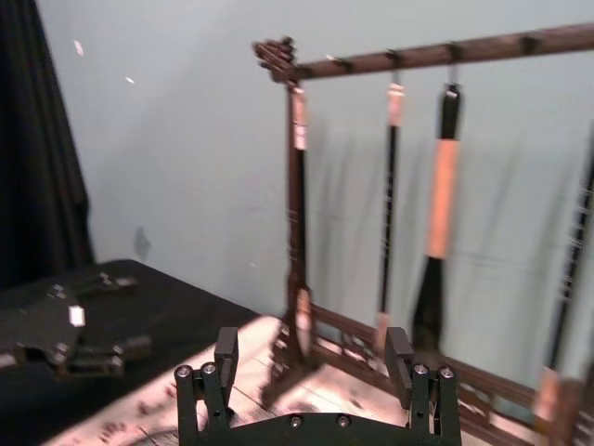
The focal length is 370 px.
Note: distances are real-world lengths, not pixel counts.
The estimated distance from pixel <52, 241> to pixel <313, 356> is 74.5 cm.
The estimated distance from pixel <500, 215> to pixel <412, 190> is 8.7 cm.
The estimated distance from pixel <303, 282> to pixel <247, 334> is 20.1 cm.
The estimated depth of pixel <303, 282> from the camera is 35.7 cm.
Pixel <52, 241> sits 84.1 cm from the camera.
